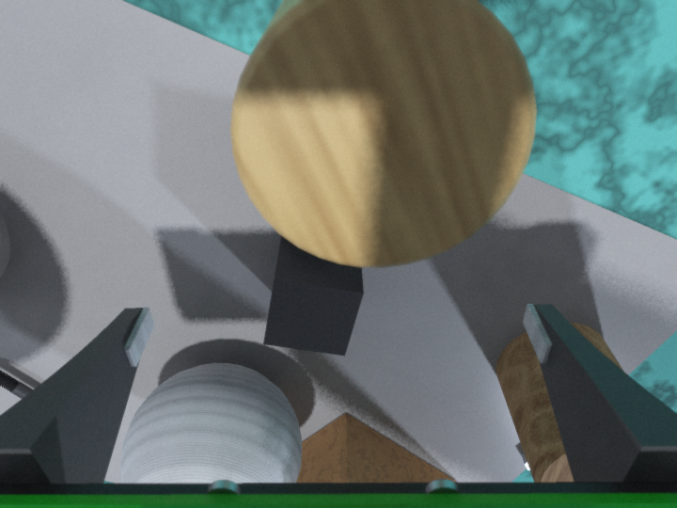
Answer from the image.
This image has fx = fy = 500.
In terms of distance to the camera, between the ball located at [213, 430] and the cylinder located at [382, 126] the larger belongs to the ball.
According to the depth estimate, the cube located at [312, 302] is 15cm from the camera.
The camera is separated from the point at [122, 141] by 14cm.
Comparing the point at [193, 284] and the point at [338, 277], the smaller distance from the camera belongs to the point at [338, 277].
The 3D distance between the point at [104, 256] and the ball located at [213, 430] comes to 7cm.
